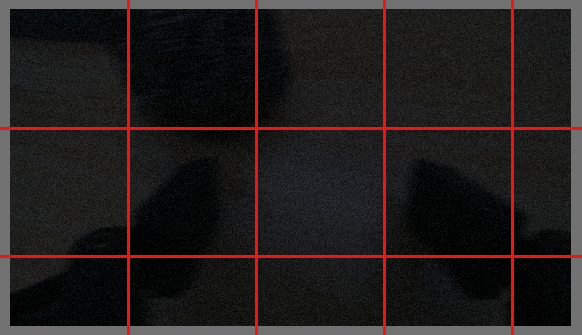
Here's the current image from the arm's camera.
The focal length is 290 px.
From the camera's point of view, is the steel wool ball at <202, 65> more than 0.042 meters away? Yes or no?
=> Yes.
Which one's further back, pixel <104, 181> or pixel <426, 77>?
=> Pixel <426, 77>.
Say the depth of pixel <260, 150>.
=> 0.119 meters.
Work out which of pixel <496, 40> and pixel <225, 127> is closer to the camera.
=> Pixel <225, 127>.
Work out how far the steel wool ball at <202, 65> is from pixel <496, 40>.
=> 0.158 meters.
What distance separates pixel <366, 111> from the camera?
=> 0.129 meters.
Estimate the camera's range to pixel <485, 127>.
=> 0.127 meters.
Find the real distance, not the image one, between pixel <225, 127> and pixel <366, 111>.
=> 0.063 meters.
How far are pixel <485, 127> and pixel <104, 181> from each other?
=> 0.162 meters.
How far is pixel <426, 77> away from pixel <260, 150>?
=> 0.090 meters.
